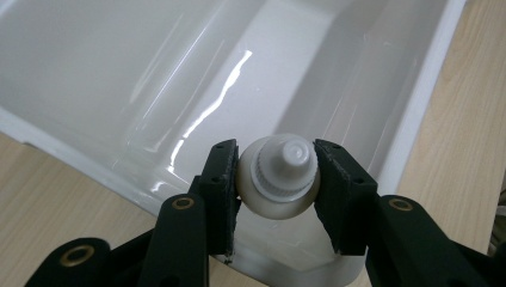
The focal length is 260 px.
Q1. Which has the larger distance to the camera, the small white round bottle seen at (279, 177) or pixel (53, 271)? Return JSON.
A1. {"value": "small white round bottle seen at (279, 177)"}

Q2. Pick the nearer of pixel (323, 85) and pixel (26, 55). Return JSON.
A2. {"value": "pixel (26, 55)"}

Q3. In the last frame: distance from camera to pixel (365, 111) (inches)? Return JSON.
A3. {"value_in": 9.4}

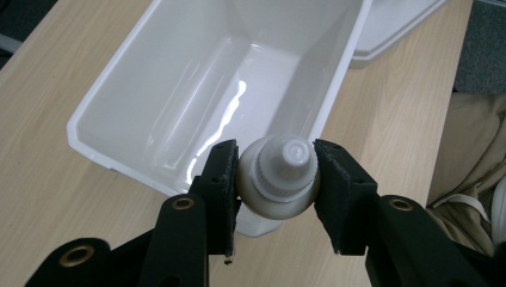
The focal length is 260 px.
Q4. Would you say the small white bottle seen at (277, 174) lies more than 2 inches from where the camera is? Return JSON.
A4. {"value": true}

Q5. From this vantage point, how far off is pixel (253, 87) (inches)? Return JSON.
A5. {"value_in": 13.6}

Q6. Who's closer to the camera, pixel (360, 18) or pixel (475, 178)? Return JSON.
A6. {"value": "pixel (360, 18)"}

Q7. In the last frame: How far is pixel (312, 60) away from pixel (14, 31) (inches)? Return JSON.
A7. {"value_in": 69.8}

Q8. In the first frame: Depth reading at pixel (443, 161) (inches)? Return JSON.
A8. {"value_in": 8.9}

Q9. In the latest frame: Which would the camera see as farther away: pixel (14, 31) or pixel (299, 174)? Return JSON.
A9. {"value": "pixel (14, 31)"}

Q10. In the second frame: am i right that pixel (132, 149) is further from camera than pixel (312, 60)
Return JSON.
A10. {"value": false}

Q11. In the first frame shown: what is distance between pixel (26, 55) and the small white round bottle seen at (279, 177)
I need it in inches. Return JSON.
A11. {"value_in": 5.7}

